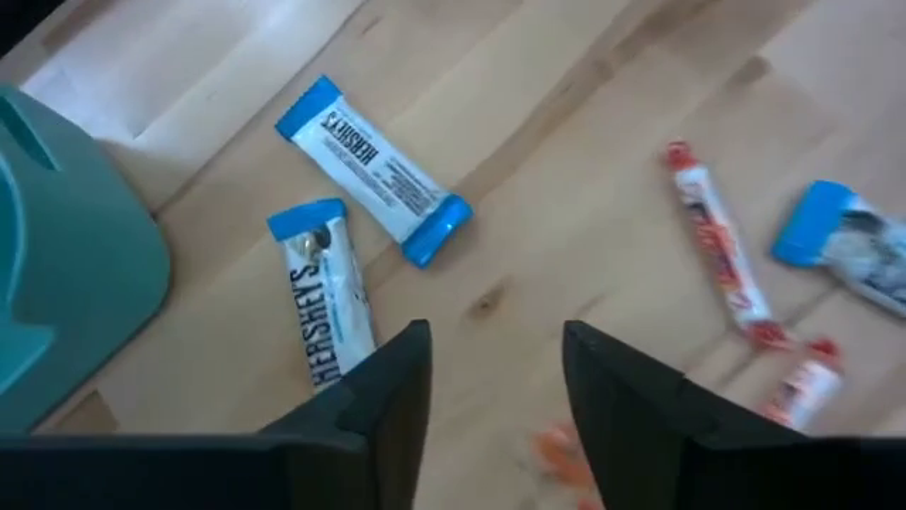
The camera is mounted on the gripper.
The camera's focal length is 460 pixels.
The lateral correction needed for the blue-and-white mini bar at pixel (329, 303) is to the left.
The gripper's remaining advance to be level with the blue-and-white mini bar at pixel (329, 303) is 76 mm.
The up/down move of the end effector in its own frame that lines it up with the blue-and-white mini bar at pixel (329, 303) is 27 mm down.
